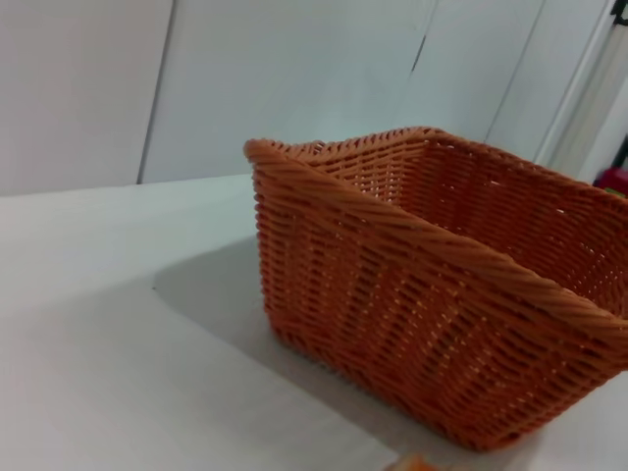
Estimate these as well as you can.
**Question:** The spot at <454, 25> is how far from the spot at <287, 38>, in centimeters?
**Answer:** 33

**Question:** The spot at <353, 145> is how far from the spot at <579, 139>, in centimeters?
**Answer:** 195

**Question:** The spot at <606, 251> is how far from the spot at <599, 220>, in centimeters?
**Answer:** 2

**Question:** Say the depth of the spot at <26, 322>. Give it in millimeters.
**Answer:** 265

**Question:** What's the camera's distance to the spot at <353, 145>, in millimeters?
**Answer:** 387

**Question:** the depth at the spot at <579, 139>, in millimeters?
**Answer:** 2087

